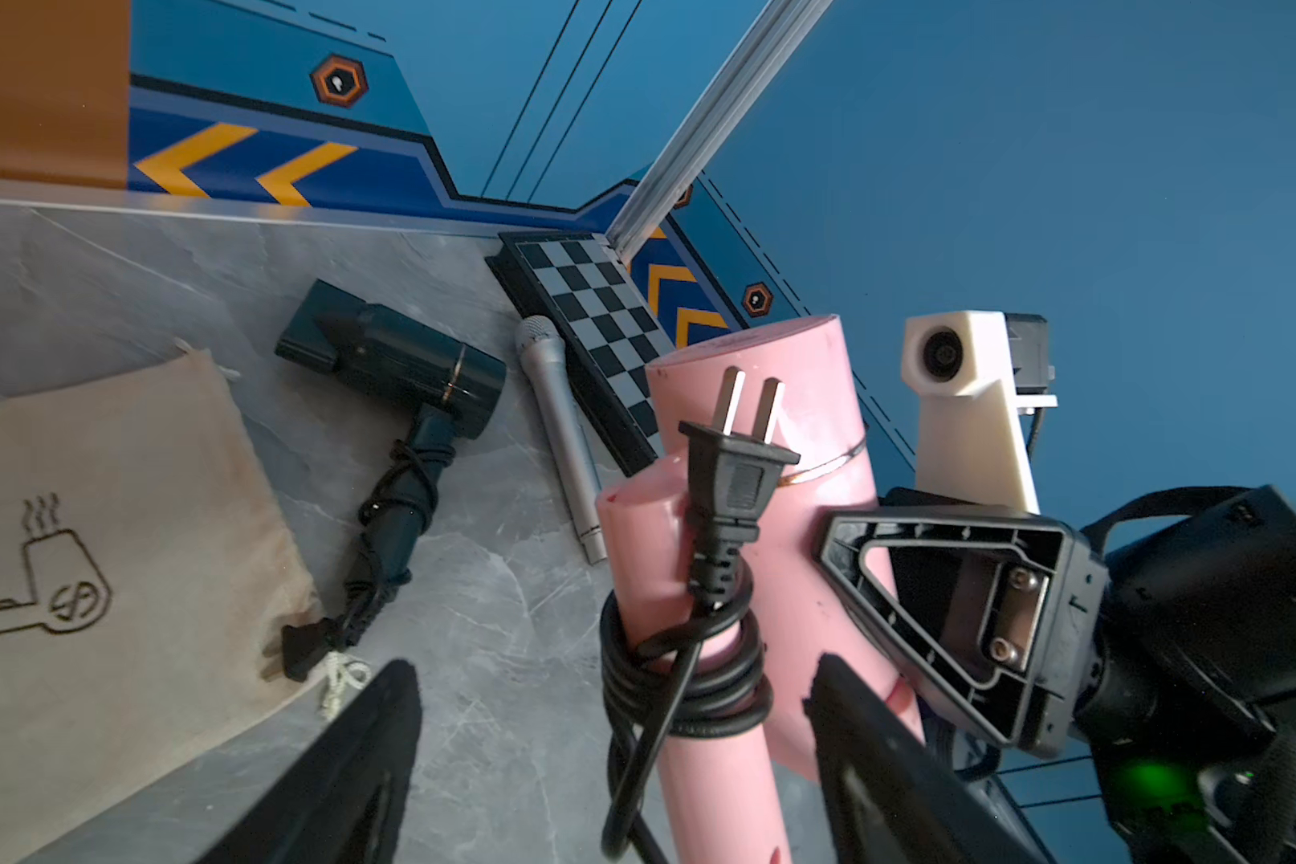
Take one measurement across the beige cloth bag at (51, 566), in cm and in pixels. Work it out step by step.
Physical size ≈ 20.5 cm
Endpoints: (13, 397), (107, 807)
Size in pixels = √((107 - 13)² + (807 - 397)²) = 421 px
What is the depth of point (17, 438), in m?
0.288
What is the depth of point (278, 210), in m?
0.490
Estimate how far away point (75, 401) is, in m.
0.309
